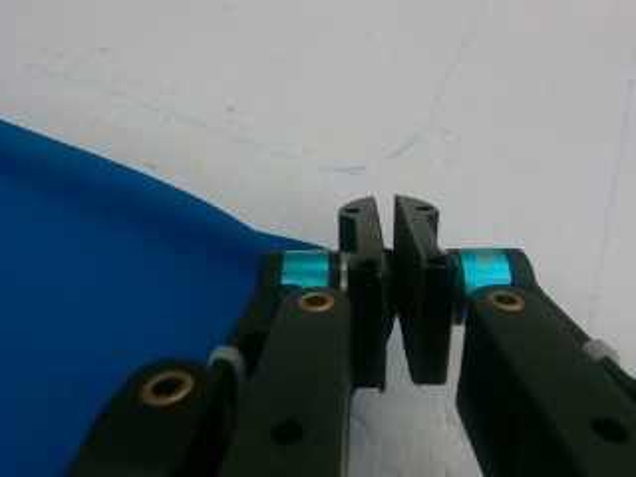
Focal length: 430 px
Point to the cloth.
(48, 299)
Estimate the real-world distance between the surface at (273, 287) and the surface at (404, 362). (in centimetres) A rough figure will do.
Around 4 cm
